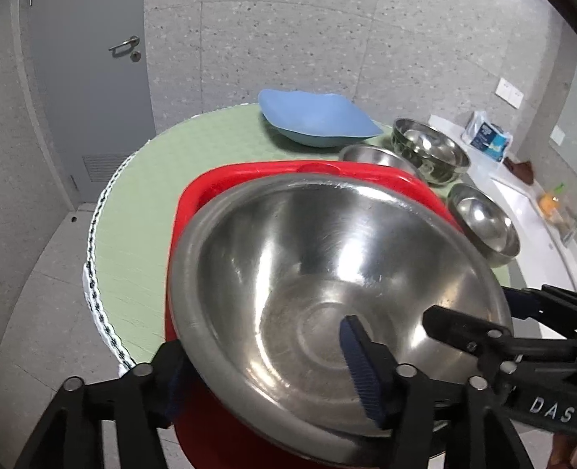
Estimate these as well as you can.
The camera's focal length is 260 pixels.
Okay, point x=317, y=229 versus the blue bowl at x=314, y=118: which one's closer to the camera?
point x=317, y=229
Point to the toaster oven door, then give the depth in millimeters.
not visible
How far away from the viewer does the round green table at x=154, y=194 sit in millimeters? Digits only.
314
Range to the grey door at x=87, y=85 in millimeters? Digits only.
699
